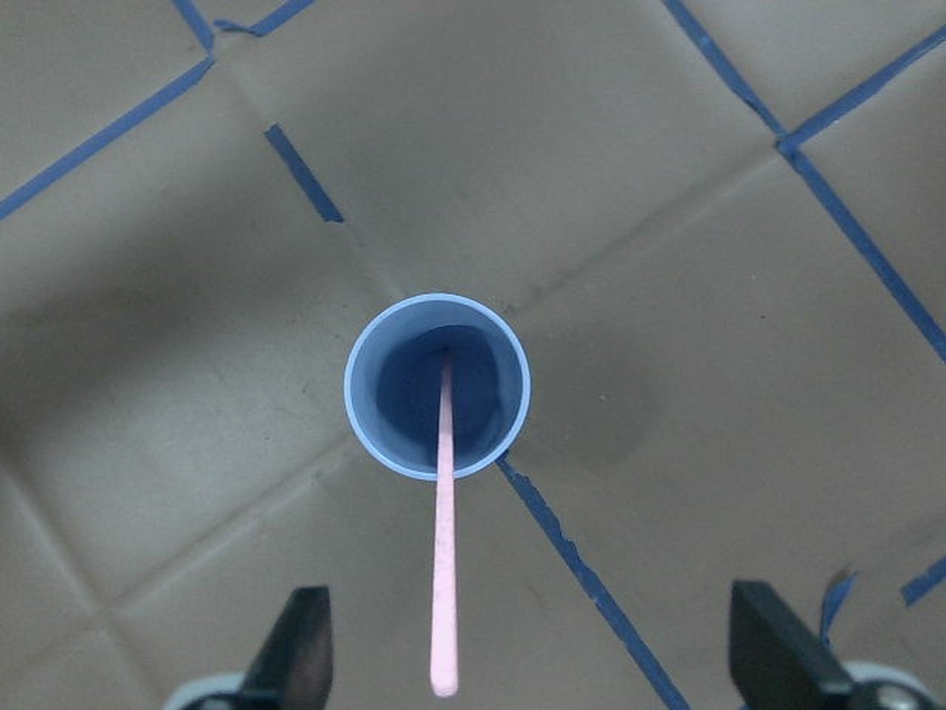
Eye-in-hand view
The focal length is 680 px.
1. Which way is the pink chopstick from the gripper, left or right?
From what I can see, left.
